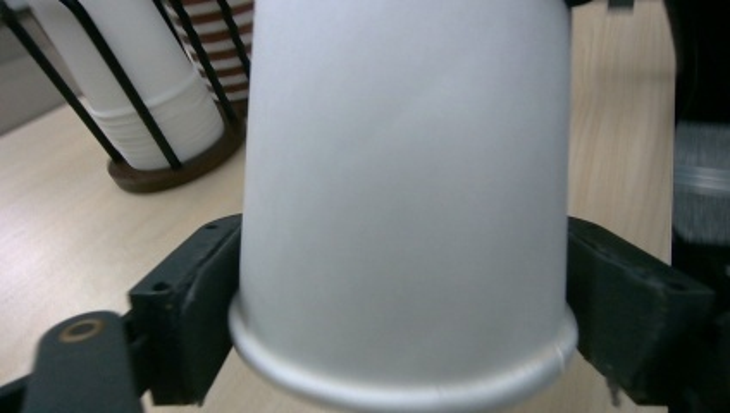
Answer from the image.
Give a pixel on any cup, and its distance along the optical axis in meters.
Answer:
(405, 155), 0.053 meters
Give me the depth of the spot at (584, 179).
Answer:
0.193 meters.
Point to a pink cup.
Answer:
Not in view.
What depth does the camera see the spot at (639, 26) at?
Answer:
0.305 meters.
